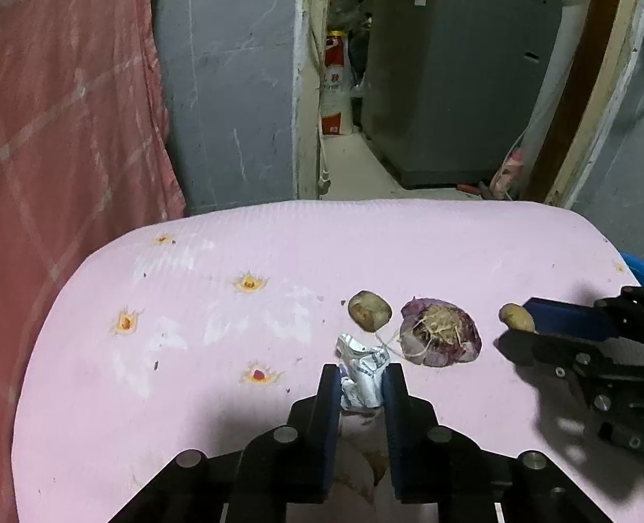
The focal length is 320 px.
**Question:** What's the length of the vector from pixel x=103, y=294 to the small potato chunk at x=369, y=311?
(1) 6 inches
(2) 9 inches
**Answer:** 1

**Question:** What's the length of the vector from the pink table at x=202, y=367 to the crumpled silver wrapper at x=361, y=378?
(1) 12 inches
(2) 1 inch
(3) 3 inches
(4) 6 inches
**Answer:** 3

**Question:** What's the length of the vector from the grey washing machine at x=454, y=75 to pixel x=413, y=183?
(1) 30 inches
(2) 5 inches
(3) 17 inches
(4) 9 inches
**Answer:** 3

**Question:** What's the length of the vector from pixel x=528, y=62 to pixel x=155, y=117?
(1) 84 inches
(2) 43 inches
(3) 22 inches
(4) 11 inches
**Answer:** 2

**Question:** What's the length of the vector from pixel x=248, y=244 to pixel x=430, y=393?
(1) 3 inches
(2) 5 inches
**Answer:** 2

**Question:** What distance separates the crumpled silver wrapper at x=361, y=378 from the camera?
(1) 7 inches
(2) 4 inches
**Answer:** 2

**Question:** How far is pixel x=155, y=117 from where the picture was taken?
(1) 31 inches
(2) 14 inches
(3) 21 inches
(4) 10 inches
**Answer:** 2

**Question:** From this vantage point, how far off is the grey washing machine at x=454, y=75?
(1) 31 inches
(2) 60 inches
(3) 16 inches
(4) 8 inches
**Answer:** 1

